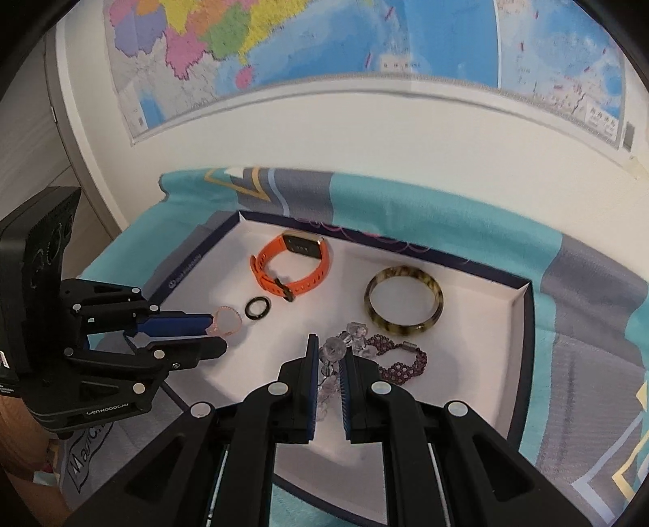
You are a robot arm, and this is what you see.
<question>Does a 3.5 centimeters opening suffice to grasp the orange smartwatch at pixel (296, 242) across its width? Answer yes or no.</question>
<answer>no</answer>
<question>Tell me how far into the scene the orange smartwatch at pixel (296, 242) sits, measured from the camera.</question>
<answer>approximately 22.4 centimeters</answer>
